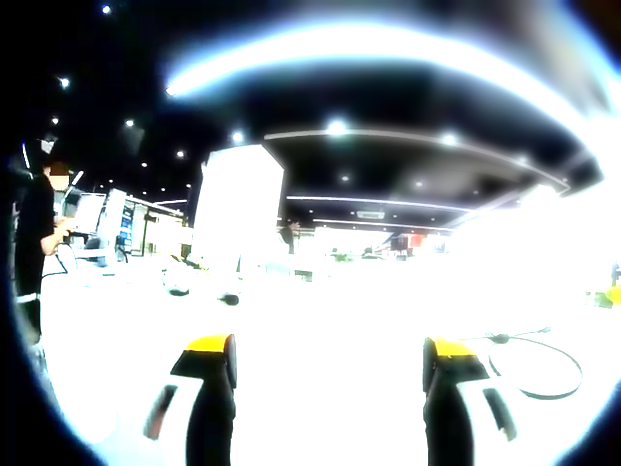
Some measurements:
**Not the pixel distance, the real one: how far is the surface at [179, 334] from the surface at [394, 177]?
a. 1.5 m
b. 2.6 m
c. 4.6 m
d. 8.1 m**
c

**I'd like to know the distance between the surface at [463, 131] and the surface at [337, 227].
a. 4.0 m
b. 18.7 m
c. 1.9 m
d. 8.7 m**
a

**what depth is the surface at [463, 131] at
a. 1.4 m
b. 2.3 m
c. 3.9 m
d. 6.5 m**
b

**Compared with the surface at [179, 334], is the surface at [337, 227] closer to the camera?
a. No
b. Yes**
a

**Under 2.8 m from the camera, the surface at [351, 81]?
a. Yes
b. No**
a

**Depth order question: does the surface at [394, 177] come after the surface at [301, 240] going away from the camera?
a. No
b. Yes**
b

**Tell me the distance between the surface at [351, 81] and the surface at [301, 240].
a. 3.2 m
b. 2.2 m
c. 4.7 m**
b

